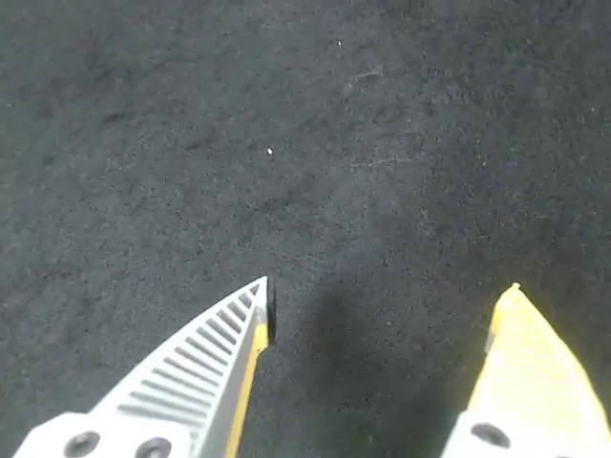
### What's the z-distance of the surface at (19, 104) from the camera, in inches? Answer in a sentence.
That's 6.4 in.

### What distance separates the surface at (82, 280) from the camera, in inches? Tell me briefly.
Looks like 6.2 in.

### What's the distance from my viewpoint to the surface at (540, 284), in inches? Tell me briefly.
6.8 in.

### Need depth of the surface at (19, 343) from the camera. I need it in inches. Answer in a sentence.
The surface at (19, 343) sits about 6.1 in away.

